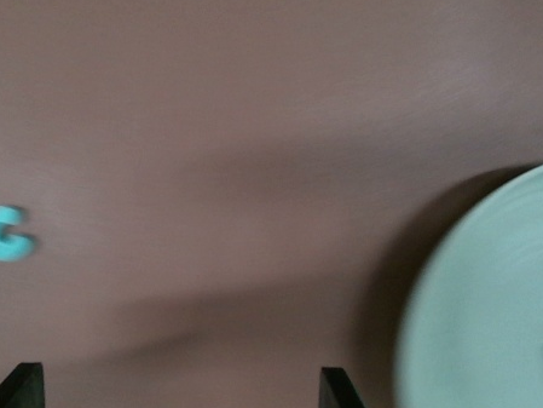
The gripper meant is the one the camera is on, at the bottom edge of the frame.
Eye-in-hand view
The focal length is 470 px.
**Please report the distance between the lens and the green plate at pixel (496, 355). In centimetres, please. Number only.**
23.6

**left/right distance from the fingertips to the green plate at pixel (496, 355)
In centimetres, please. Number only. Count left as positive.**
-15.5

